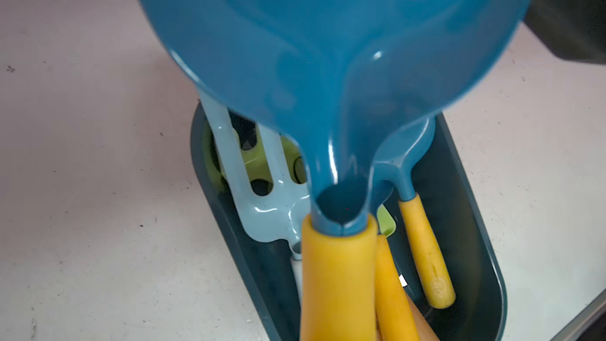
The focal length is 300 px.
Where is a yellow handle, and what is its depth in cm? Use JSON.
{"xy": [437, 288], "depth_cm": 25.0}
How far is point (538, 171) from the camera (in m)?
0.318
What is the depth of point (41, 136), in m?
0.195
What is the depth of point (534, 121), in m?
0.318
